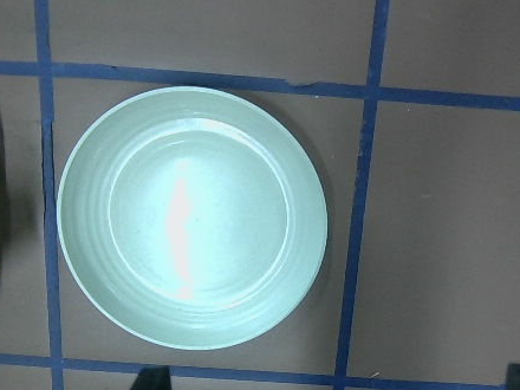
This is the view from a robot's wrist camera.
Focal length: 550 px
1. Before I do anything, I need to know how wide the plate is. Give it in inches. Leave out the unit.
7.7
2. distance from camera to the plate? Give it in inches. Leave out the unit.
16.6
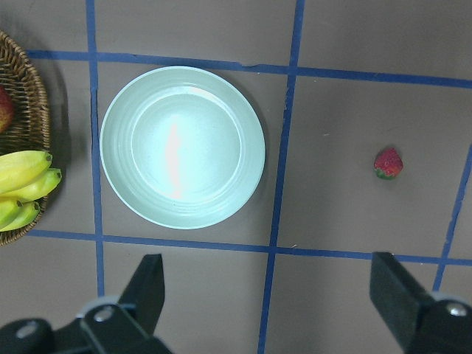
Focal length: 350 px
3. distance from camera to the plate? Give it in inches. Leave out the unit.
16.9
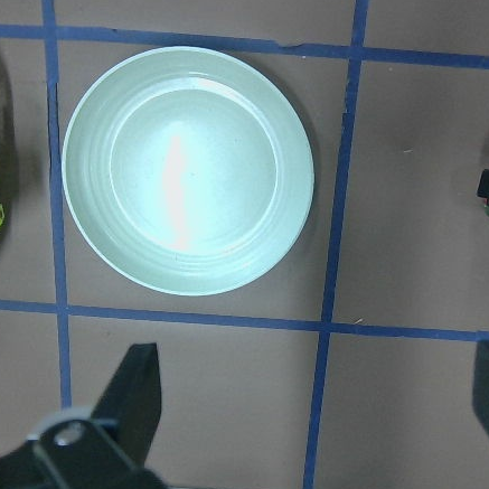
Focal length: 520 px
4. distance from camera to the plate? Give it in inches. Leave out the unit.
16.8
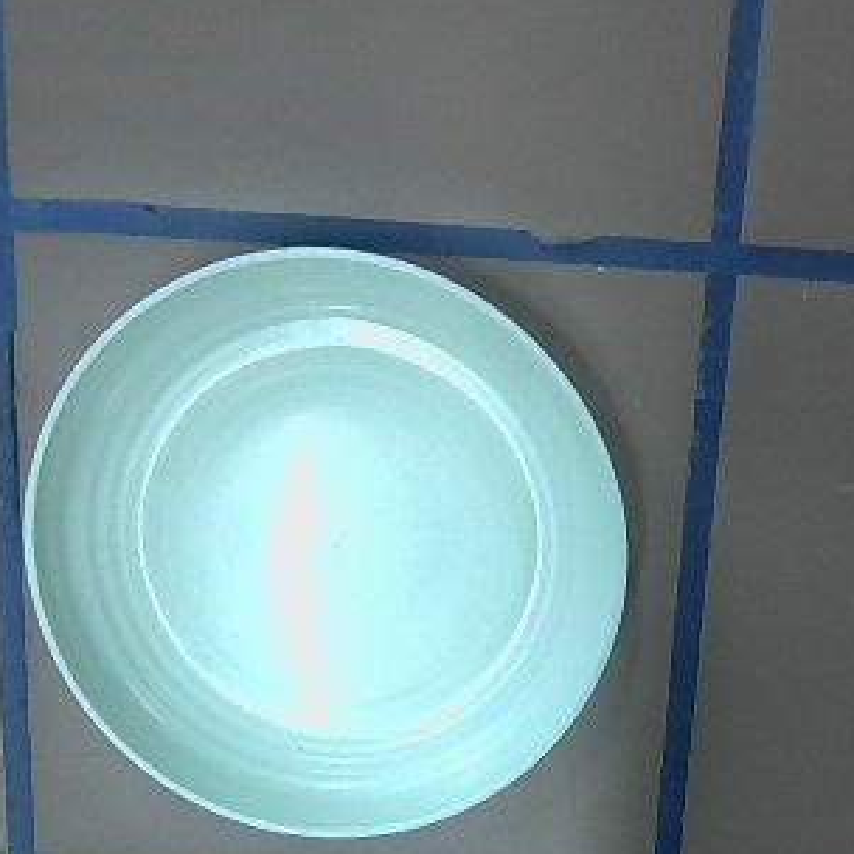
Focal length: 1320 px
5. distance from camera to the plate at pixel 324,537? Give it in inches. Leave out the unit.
17.7
